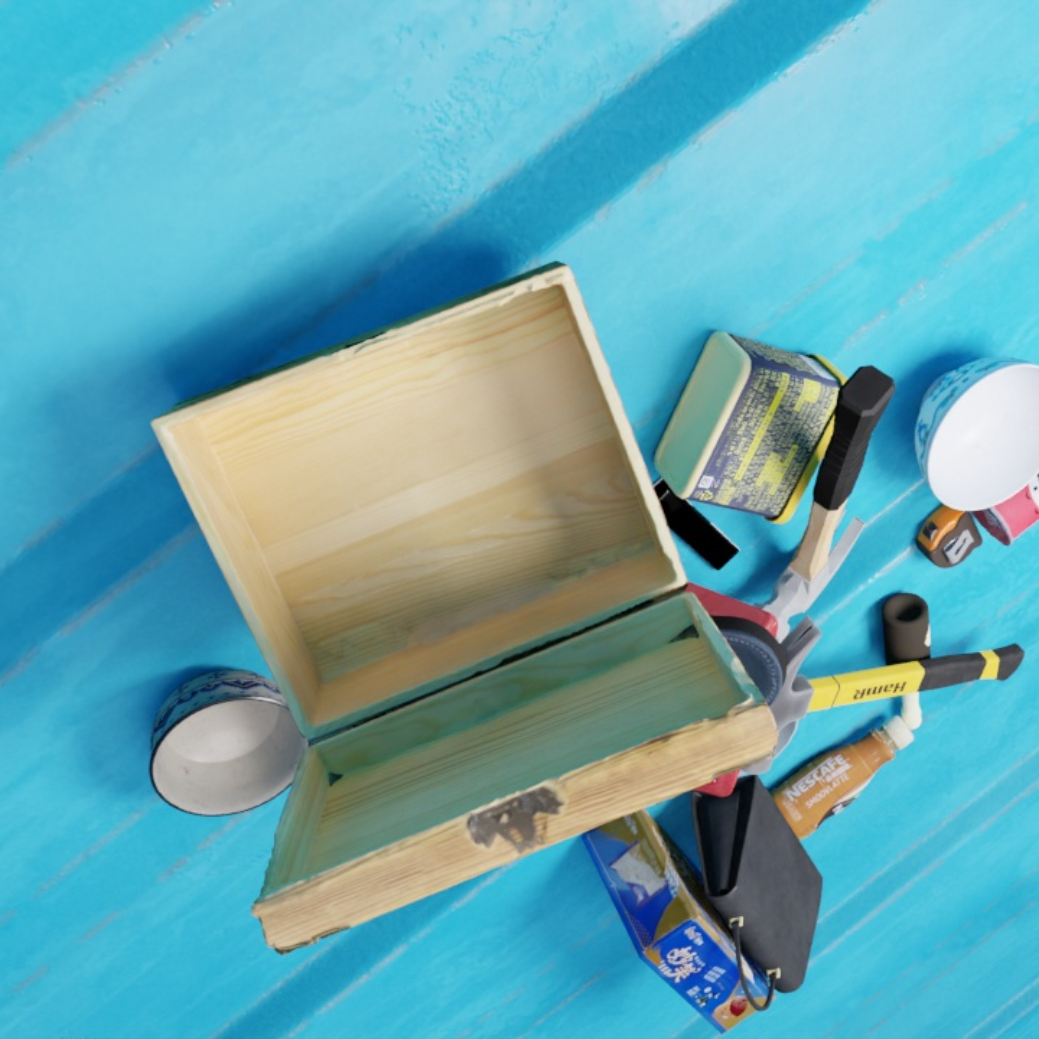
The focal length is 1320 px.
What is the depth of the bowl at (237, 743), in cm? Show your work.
Edges: (150, 742), (306, 742)
True size ≈ 11.9 cm
Size in pixels = 306 − 150 = 156 px
Depth = focal length × true size / size in pixels = 1320 × 11.9 / 156 = 100.7 cm
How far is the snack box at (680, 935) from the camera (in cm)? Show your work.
Edges: (615, 820), (728, 1028)
True size ≈ 23.5 cm
Size in pixels = √((728 − 615)² + (1028 − 820)²) = 237 px
Depth = focal length × true size / size in pixels = 1320 × 23.5 / 237 = 130.9 cm
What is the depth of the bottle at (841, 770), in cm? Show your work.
Edges: (783, 815), (905, 722)
True size ≈ 16.0 cm
Size in pixels = √((905 − 783)² + (815 − 722)²) = 153 px
Depth = focal length × true size / size in pixels = 1320 × 16.0 / 153 = 138.0 cm
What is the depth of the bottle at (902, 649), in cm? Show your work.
Edges: (898, 592), (912, 732)
True size ≈ 14.4 cm
Size in pixels = √((912 − 898)² + (732 − 592)²) = 141 px
Depth = focal length × true size / size in pixels = 1320 × 14.4 / 141 = 134.8 cm
